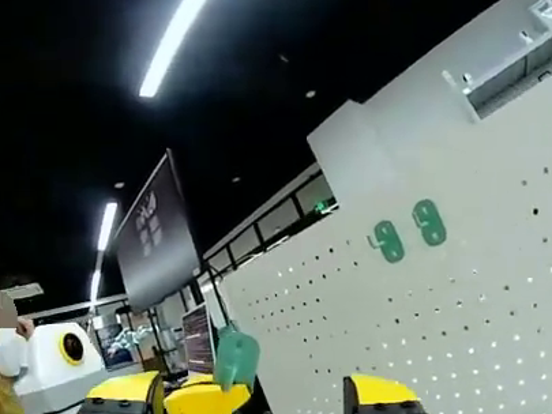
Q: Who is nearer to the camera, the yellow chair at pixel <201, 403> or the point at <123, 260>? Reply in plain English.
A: The nearer one is the yellow chair at pixel <201, 403>.
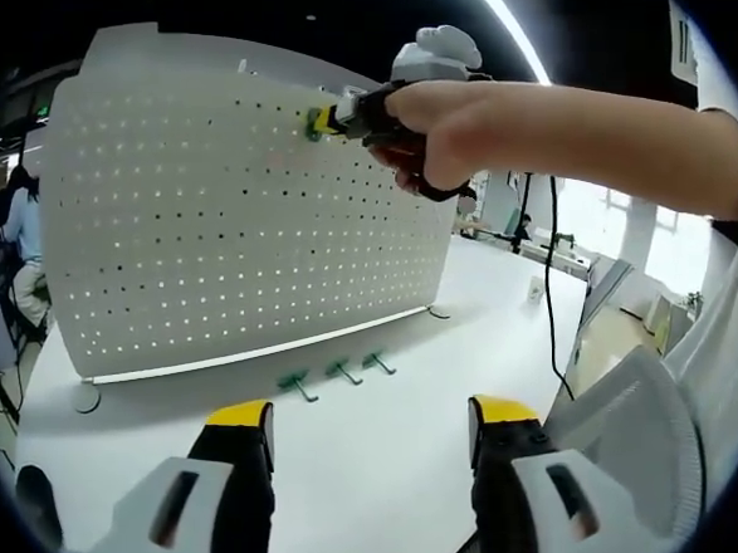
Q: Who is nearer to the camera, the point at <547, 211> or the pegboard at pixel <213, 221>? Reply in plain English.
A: The nearer one is the pegboard at pixel <213, 221>.
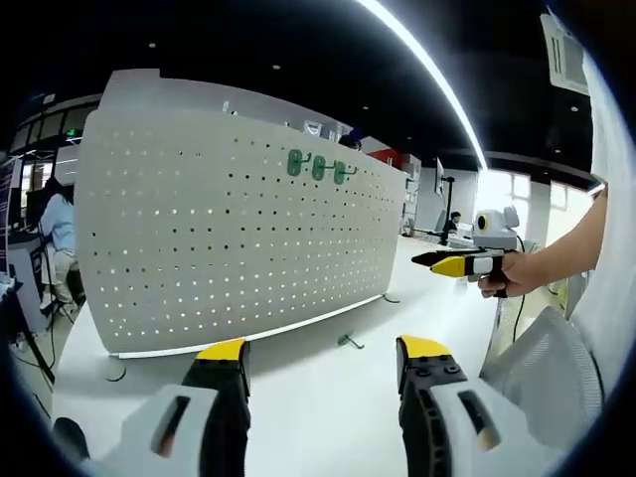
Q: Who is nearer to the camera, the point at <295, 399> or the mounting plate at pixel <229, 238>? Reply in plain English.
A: The nearer one is the point at <295, 399>.
